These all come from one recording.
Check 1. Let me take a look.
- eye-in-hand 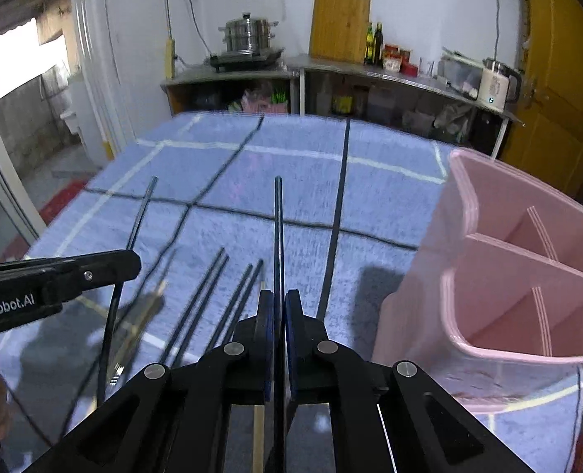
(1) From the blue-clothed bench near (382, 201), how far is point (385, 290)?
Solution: It's about 12.4 centimeters.
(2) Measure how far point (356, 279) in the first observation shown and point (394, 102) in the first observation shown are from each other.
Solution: Around 137.6 centimeters, point to point.
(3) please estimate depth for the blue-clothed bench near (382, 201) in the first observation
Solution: About 29.2 centimeters from the camera.
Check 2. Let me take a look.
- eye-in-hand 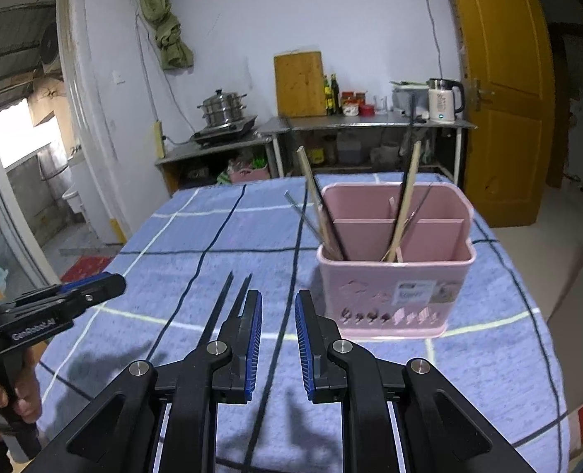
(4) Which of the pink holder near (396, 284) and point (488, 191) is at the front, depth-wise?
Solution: That would be the pink holder near (396, 284).
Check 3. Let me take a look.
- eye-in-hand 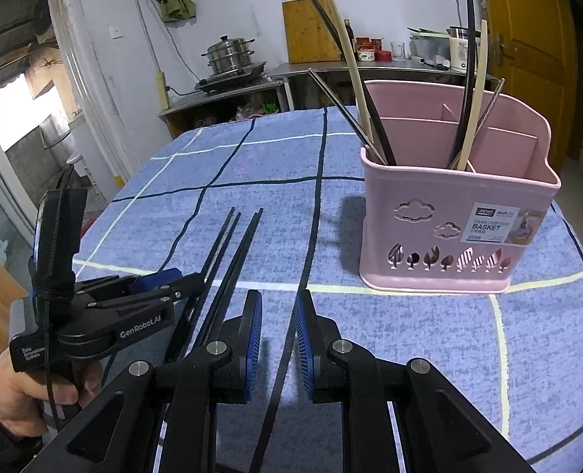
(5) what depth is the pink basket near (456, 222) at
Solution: Its depth is about 13.7 centimeters.
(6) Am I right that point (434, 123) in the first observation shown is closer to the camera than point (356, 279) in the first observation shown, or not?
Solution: nope
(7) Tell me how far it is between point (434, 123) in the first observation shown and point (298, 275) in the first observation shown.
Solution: Best guess: 144.7 centimeters.
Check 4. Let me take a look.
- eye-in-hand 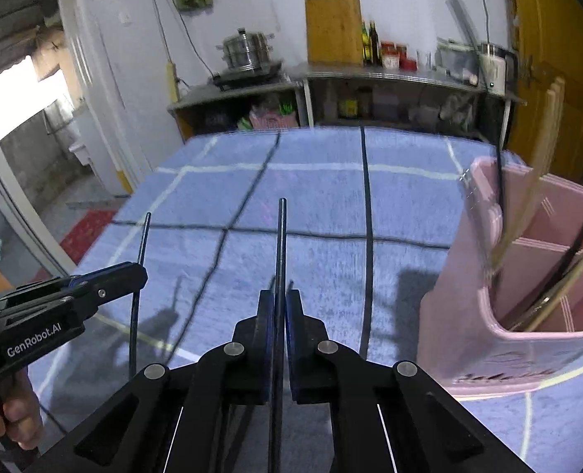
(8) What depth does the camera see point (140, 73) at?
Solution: The camera is 88.9 centimeters from point (140, 73).
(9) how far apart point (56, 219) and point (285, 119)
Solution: Roughly 263.5 centimeters in a straight line.
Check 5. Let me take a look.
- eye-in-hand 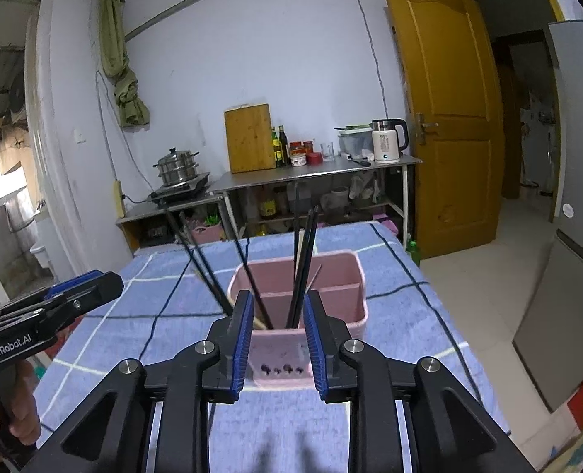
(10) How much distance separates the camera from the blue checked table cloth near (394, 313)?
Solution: About 37.0 centimeters.
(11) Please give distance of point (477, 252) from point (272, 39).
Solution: About 211.6 centimeters, straight-line.
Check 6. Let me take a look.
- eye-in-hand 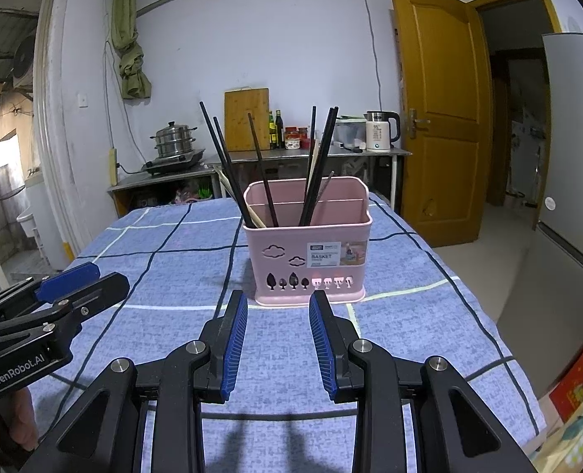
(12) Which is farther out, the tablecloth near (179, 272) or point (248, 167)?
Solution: Point (248, 167) is further.
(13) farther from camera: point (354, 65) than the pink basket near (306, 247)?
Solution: yep
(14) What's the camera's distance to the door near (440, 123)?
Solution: 134.0 centimeters, roughly.
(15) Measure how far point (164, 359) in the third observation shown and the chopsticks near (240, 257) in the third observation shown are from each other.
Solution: I'd say 12.4 centimeters.
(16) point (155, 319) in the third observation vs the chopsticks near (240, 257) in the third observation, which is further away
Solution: The chopsticks near (240, 257) in the third observation is further.
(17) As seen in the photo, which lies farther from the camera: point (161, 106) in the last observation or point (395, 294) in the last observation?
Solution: I think point (161, 106) in the last observation.
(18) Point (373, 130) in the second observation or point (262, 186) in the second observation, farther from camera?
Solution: The more distant is point (373, 130) in the second observation.
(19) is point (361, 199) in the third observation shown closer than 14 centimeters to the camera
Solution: nope
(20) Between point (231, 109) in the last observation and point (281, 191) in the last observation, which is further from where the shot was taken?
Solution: The more distant is point (231, 109) in the last observation.
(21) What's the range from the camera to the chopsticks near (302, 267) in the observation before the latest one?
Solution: That's 21.1 centimeters.
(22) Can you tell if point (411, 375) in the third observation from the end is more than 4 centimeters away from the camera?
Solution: yep
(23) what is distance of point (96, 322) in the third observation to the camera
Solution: That's 10.8 centimeters.
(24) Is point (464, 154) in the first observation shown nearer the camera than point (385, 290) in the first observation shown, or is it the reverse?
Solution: Point (464, 154) in the first observation shown is closest.
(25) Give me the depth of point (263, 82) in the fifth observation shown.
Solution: Point (263, 82) in the fifth observation shown sits about 148.0 centimeters away.
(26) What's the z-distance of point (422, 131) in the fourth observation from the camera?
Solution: It's 116.8 centimeters away.
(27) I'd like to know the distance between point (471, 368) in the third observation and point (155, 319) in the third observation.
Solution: 22.0 centimeters
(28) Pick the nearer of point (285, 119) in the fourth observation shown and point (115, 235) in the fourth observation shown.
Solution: point (115, 235) in the fourth observation shown
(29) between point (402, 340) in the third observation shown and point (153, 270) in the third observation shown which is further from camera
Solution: Point (153, 270) in the third observation shown lies farther out.
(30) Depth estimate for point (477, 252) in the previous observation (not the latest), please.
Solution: The camera is 155.5 centimeters from point (477, 252) in the previous observation (not the latest).
